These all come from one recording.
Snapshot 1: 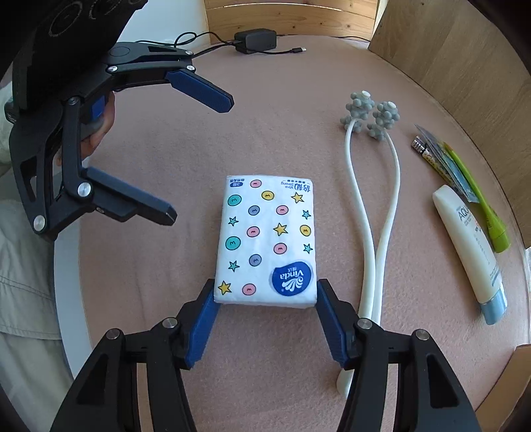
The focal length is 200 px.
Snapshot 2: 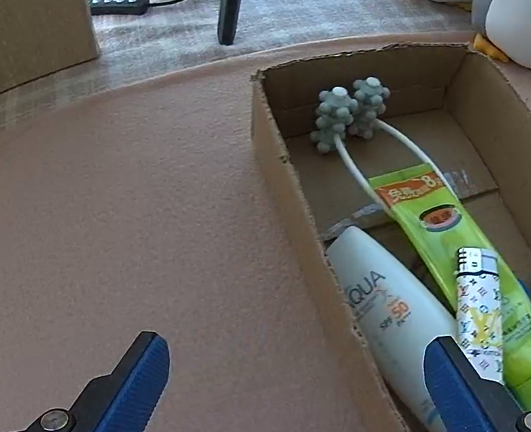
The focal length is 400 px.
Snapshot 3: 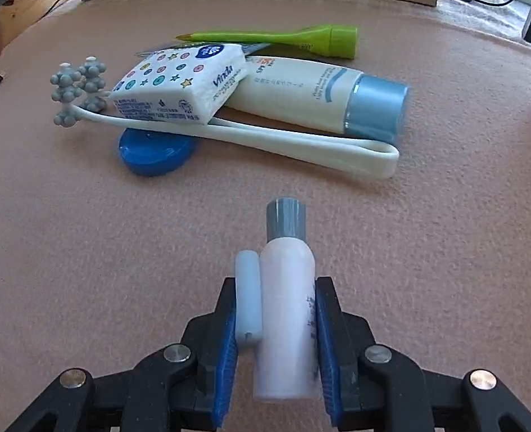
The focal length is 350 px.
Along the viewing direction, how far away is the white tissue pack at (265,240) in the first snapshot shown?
98 mm
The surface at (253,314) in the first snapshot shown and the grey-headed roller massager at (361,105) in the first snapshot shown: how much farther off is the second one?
27 mm
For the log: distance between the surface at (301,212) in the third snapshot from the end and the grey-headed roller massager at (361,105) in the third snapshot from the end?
117 mm
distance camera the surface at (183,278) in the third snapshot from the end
115 mm
